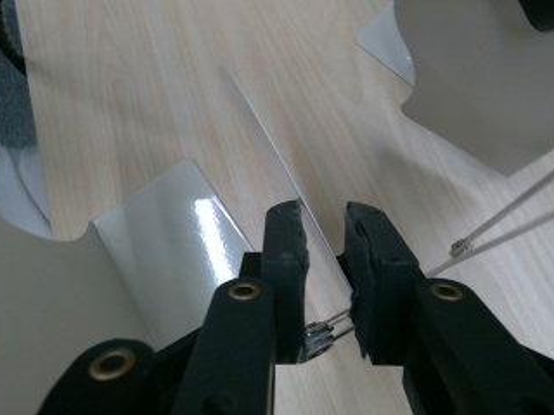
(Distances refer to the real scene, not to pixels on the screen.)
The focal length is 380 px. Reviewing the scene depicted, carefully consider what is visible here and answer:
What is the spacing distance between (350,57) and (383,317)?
245 mm

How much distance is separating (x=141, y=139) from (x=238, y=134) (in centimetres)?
7.3

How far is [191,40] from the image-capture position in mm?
300

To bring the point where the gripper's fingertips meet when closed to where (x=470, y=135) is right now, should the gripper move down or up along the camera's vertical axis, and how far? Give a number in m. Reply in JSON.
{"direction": "up", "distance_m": 0.050}

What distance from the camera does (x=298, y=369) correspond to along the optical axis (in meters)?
0.226

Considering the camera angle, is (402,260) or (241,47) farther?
(241,47)

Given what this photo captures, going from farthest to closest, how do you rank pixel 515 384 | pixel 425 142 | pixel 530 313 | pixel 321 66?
pixel 321 66 → pixel 425 142 → pixel 530 313 → pixel 515 384

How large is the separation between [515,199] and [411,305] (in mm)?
209

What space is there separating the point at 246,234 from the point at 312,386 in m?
0.102

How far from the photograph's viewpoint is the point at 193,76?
0.953 feet

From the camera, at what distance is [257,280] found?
0.078 metres

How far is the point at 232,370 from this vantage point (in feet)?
0.180

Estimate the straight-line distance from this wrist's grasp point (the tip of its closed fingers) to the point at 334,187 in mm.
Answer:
146

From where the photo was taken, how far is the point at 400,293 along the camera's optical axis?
0.249 ft

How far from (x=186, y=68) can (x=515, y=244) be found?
26.4 centimetres

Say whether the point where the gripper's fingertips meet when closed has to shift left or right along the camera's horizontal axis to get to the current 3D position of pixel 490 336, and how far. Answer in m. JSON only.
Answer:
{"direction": "right", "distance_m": 0.021}

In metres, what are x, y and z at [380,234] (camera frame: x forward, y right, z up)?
(0.088, 0.024, -0.006)

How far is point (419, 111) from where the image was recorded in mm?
244

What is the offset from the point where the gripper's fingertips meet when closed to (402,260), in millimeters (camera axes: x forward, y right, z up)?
(-36, 13, -4)

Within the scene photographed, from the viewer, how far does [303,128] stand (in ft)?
0.879

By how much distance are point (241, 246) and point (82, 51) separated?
0.213m

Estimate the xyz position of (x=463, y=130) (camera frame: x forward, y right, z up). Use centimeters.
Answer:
(22.6, 11.4, 4.7)

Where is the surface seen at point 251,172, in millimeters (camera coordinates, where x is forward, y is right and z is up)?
(264, -17, 25)

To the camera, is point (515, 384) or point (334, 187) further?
point (334, 187)

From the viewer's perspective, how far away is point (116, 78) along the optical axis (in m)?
0.298

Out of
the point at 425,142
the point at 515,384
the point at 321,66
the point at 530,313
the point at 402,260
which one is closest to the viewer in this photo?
the point at 515,384
